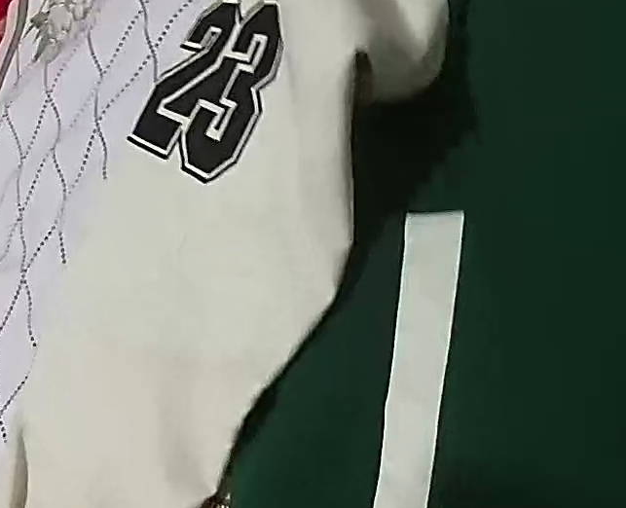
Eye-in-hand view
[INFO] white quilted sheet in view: yep
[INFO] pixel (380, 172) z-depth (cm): 24.5
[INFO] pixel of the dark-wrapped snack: not visible
